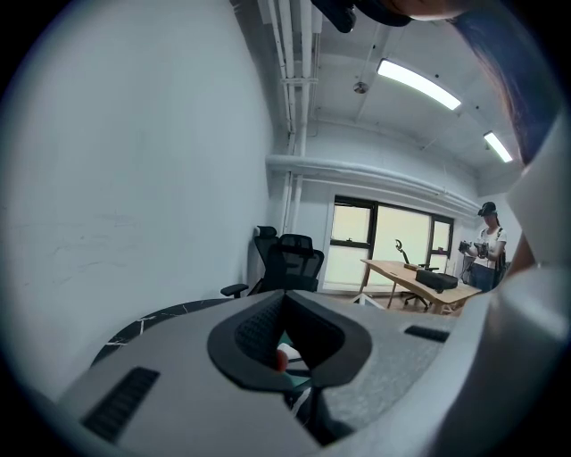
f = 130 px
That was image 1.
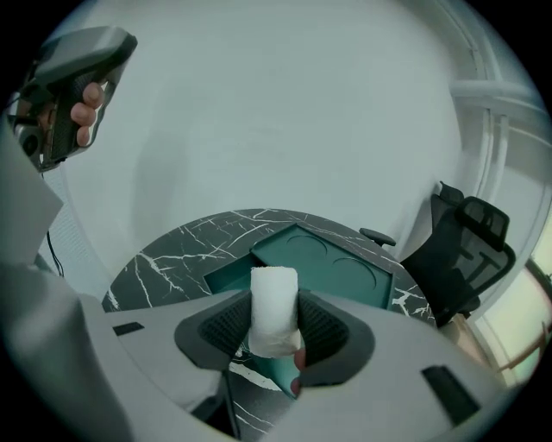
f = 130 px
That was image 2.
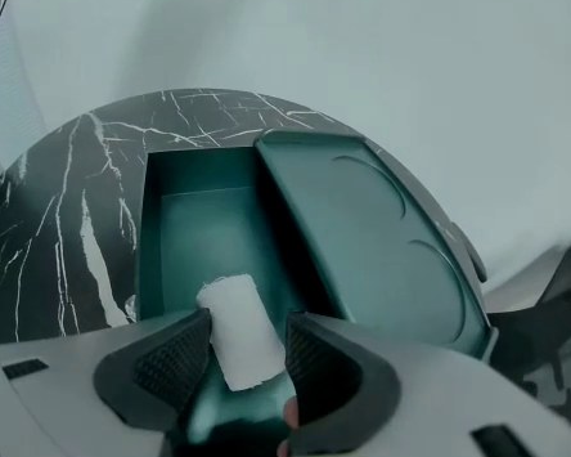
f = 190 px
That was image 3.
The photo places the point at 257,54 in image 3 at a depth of 1.4 ft.
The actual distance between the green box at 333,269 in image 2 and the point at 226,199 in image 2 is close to 2.1 ft.
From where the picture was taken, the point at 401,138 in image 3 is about 1.8 ft away.
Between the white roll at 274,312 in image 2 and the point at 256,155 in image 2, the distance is 2.1 ft.
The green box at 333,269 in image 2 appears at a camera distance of 0.7 ft.
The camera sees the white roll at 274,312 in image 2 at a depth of 0.3 ft.
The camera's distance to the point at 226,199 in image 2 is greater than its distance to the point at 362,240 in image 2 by 0.8 ft.
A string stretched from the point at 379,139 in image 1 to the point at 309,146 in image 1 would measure 4.9 ft.
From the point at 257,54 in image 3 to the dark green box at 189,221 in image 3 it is 1.8 ft.
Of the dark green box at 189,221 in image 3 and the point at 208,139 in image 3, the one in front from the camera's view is the dark green box at 189,221 in image 3.
